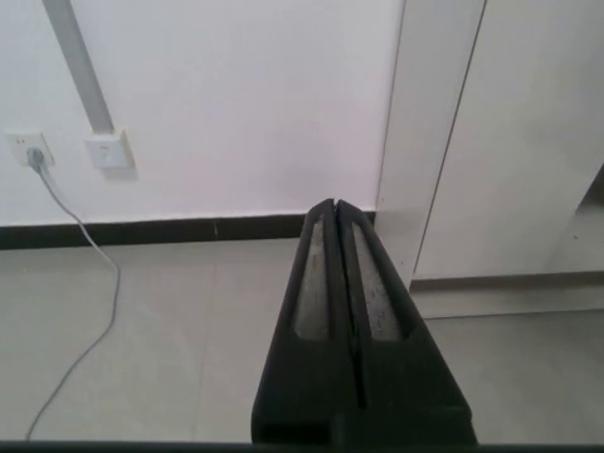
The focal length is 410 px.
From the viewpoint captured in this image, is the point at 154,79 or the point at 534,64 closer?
the point at 534,64

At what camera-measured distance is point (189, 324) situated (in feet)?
2.89

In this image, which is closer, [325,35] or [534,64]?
[534,64]

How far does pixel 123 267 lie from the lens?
3.244 ft

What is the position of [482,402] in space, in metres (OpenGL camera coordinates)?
(0.340, -0.332, -0.770)

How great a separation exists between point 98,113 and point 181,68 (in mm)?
192

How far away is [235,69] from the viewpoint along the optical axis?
790mm

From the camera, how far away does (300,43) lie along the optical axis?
0.77m

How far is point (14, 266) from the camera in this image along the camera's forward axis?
3.255 ft

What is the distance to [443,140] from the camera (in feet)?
1.93

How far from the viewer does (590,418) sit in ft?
2.47

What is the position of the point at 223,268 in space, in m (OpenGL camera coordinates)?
(-0.191, -0.102, -0.988)

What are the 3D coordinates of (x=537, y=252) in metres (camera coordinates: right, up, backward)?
(0.440, -0.048, -0.766)

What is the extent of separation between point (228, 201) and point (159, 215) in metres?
0.17

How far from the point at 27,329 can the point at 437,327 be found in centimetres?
88.0

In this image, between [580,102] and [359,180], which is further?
[359,180]

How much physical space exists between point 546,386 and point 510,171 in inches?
18.03

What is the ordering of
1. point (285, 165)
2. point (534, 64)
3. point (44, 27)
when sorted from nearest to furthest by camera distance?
point (534, 64) → point (44, 27) → point (285, 165)

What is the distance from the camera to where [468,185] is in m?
0.64

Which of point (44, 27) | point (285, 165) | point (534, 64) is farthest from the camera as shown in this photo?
point (285, 165)

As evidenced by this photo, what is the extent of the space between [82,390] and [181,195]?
451 millimetres

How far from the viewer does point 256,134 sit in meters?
0.88

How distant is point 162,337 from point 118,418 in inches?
6.67
